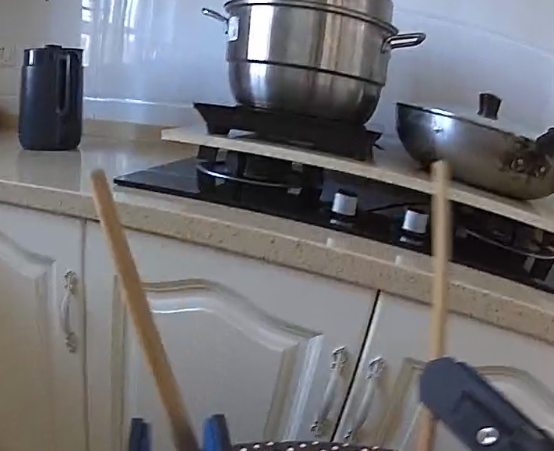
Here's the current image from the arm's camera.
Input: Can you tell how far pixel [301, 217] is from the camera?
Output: 64.0 cm.
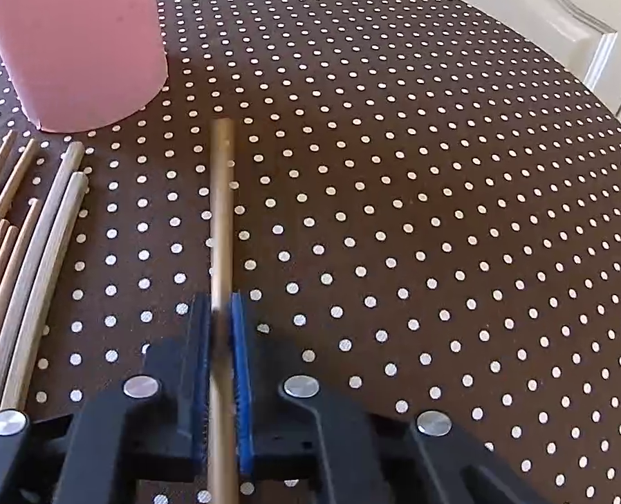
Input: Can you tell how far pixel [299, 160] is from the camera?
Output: 17.2 cm.
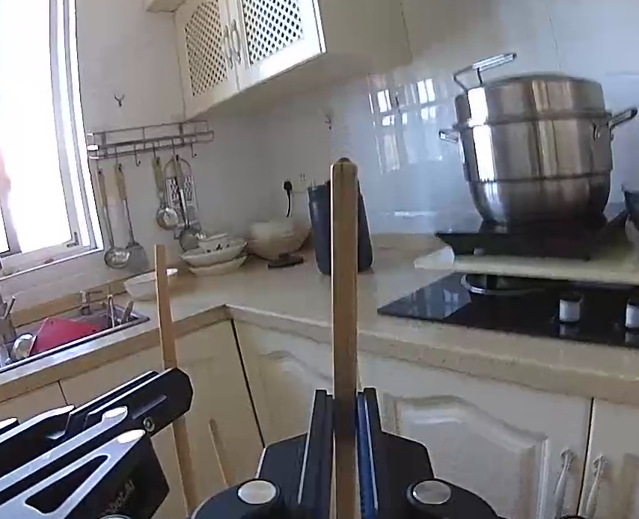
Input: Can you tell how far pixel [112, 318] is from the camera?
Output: 110.7 cm.
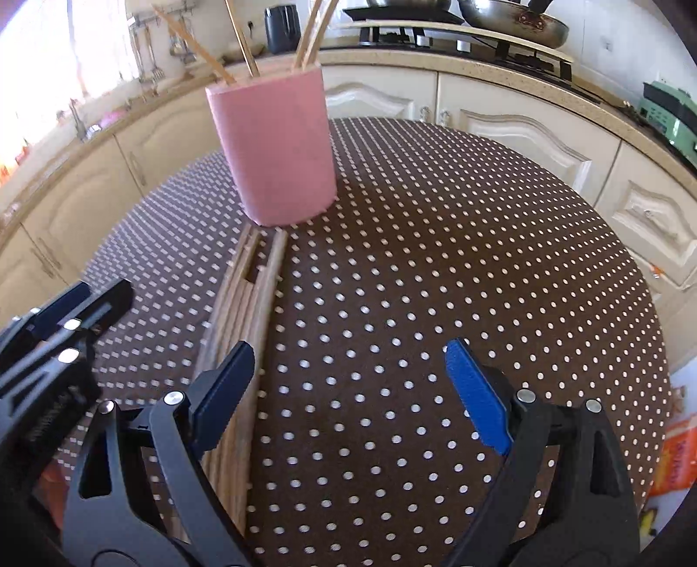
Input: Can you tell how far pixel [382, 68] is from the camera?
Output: 47.6 cm.
